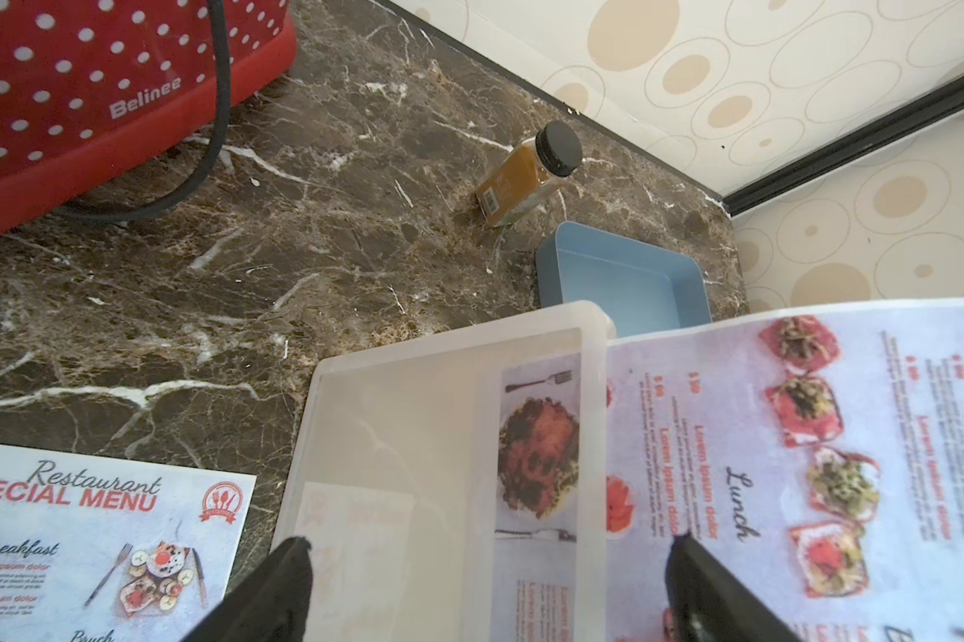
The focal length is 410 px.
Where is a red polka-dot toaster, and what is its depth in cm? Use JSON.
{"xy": [59, 54], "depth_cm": 17.5}
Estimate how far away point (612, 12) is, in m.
0.477
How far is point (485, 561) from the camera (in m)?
0.155
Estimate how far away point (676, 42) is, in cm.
51.4
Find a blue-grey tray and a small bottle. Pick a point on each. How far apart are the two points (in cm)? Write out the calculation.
Blue-grey tray: at (645, 285), depth: about 54.5 cm
Small bottle: at (535, 169), depth: about 35.3 cm
Offset across the image: about 18.4 cm
Depth offset = 54.5 - 35.3 = 19.2 cm
Straight-line distance = sqrt(offset across the image^2 + depth offset^2) = sqrt(18.4^2 + 19.2^2) = 26.6 cm
